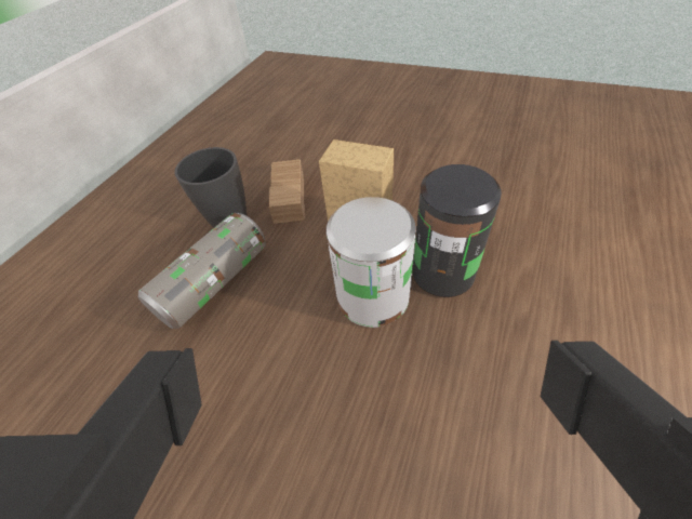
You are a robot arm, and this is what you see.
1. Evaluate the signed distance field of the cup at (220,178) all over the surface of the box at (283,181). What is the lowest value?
30 mm
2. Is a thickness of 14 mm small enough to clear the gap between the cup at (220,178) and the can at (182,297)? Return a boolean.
False
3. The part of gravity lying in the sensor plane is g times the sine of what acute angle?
40 deg
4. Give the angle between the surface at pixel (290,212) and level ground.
90 deg
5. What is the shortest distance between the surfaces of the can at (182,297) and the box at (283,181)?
38 mm
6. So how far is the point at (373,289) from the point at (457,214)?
91 mm
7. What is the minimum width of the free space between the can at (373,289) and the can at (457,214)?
12 mm
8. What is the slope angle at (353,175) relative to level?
90 deg
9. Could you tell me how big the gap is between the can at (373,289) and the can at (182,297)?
99 mm
